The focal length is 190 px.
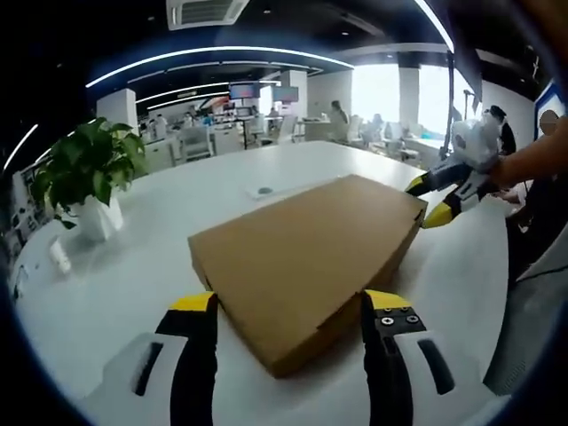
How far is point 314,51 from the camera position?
137.60 inches

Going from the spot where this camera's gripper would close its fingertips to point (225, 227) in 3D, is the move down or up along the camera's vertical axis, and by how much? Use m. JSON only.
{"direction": "up", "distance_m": 0.033}

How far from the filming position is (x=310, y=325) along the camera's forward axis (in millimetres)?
101

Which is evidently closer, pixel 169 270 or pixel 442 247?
pixel 169 270

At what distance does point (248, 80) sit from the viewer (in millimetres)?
5323

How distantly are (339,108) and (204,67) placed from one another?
154.94 inches

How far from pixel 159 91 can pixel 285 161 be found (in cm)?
655.6

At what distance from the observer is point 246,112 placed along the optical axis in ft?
9.850

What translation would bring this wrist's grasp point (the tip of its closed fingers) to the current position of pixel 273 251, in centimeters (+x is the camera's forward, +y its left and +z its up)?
(3.8, 1.2, 1.5)

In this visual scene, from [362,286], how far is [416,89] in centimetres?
530.8

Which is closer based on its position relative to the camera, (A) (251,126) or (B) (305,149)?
(B) (305,149)

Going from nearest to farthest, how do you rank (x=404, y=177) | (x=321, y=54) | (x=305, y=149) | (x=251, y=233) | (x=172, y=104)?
(x=251, y=233) < (x=404, y=177) < (x=305, y=149) < (x=321, y=54) < (x=172, y=104)

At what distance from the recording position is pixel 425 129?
126.27 inches

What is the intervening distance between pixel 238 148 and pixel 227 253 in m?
3.128

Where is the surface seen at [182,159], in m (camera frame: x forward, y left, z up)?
(2.594, 1.761, 0.848)

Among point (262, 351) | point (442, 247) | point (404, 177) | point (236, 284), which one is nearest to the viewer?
point (262, 351)

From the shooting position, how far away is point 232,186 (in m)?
0.536

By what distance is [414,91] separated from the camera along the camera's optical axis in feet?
10.572

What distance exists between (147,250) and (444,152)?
128.2 cm

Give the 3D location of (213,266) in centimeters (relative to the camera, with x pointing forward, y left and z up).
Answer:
(14.6, 6.6, -4.7)

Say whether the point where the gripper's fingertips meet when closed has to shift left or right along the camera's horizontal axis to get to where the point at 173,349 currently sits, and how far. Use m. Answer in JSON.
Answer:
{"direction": "left", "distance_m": 0.042}

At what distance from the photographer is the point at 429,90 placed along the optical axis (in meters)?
2.848

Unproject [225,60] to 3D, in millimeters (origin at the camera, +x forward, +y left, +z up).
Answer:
(3561, 1732, 4014)

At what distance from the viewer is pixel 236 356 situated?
147mm

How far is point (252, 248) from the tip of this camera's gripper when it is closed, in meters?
0.056

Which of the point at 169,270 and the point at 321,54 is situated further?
the point at 321,54

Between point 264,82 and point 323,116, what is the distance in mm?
3442
